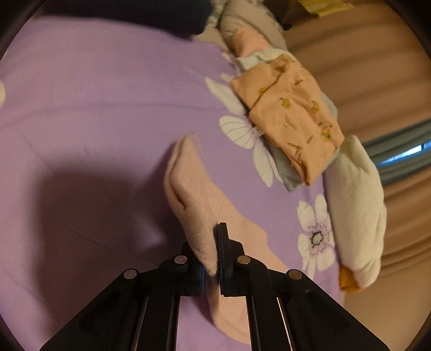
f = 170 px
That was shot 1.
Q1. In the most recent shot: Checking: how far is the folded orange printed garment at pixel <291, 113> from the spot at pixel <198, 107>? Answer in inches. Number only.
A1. 7.7

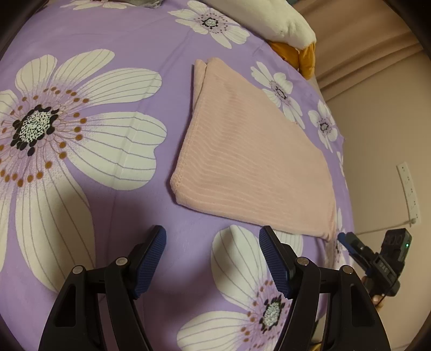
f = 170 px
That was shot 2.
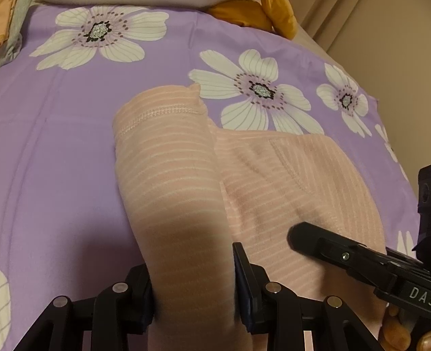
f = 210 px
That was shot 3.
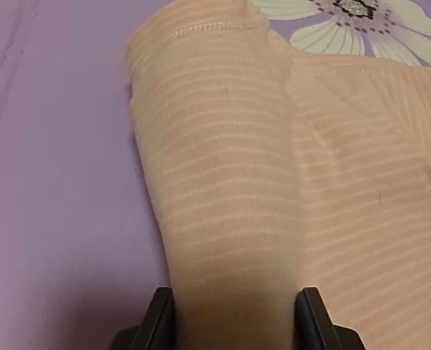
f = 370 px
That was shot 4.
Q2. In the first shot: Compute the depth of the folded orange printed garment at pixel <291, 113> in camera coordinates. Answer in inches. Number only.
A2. 10.9

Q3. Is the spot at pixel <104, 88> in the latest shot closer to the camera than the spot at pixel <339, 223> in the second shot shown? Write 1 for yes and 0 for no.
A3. 1

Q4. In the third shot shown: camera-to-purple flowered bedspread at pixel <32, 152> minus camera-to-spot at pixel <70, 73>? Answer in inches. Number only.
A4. -2.8

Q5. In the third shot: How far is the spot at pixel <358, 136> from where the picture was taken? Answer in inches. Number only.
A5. 15.7

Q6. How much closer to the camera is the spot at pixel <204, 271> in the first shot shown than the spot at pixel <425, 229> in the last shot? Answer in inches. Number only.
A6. 2.5

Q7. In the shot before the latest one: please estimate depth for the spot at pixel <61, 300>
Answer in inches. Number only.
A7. 2.1

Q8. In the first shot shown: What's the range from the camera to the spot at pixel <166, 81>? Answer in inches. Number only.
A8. 6.1

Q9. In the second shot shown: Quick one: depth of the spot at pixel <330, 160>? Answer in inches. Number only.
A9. 20.4

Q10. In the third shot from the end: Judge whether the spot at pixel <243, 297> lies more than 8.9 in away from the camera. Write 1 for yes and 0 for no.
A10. 0

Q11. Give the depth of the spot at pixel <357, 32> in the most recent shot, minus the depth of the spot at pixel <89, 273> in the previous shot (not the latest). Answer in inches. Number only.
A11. 7.7

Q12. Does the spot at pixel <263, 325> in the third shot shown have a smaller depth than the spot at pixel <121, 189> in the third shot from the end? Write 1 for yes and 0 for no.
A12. 1

